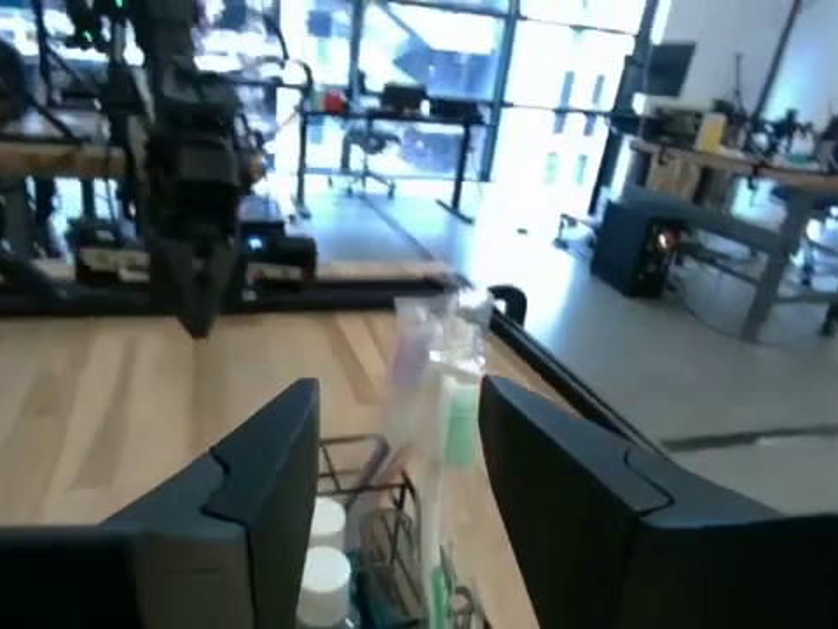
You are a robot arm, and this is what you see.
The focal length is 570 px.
how much do we shift the wrist sideways to center the fingers on the station @ (369, 559)
In the left-right direction, the station @ (369, 559) is displaced from the claw by 0.005 metres to the left.

What is the remaining forward travel for the fingers to reach the station @ (369, 559)?
In the pointing direction, the distance still to close between the jaws and the station @ (369, 559) is 0.101 metres.

